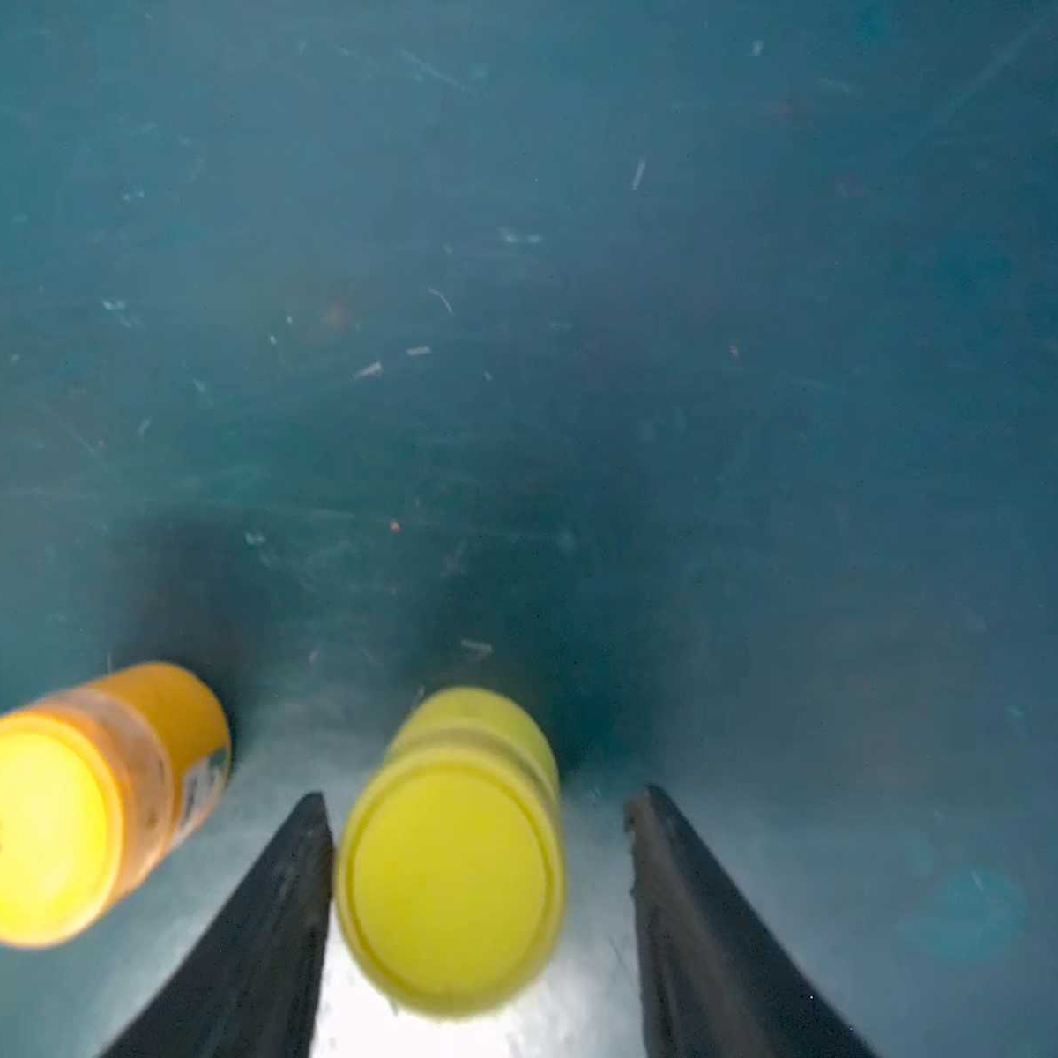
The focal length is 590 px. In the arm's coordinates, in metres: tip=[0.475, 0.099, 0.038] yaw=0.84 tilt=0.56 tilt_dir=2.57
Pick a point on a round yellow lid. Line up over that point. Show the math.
Round yellow lid: pixel (30, 799)
Spot straight below the gripper: (473, 833)
Error right in the image ≈ -0.066 m
Error up in the image ≈ 0.006 m
Image right, in the arm's axes = (cos(yaw), sin(yaw)) = (cos(0.84), sin(0.84)) = (0.667, 0.745)
Image up, in the arm's axes = (-sin(yaw), cos(yaw)) = (-0.745, 0.667)
Move = error right × image right + error up × image up = -0.066 × (0.667, 0.745) + 0.006 × (-0.745, 0.667) = (-0.048, -0.045) m
Target = tip + move = (0.475, 0.099) + (-0.048, -0.045) = (0.427, 0.054) m
Distance to move = √((-0.048)² + (-0.045)²) = 0.066 m
Lined up before the move (within 0.02 m)? 0.066 ≥ 0.02, so no
